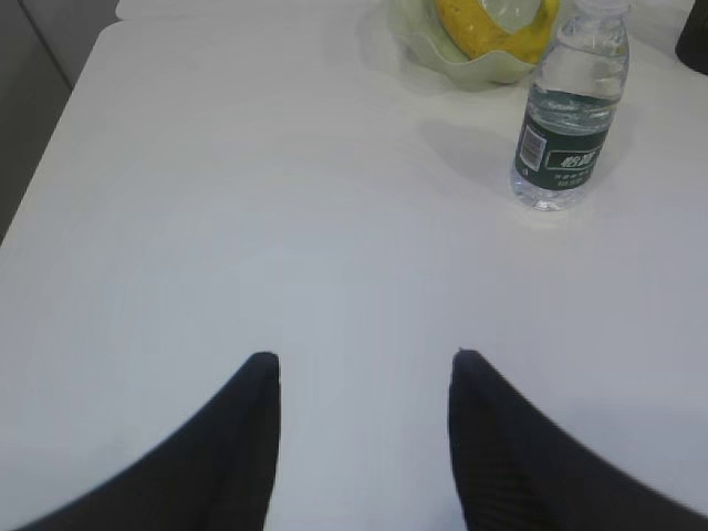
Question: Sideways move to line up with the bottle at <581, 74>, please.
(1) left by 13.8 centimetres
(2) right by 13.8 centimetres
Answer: 2

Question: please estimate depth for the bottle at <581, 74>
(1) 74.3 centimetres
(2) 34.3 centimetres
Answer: 2

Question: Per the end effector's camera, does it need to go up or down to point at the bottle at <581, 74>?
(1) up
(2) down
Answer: 1

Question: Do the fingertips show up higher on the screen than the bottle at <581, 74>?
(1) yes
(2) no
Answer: 2

